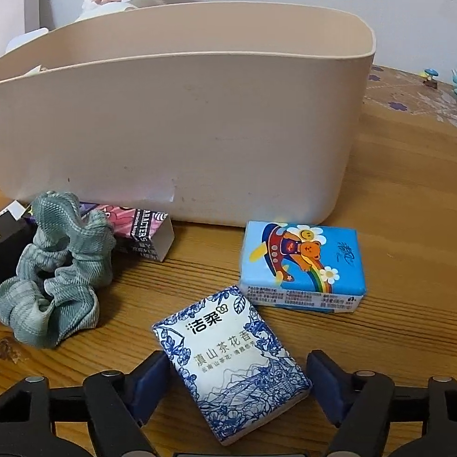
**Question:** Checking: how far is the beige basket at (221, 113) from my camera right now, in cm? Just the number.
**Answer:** 14.8

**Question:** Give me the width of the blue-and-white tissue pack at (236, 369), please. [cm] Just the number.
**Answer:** 4.5

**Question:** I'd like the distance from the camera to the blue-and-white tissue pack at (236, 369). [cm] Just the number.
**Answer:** 14.6

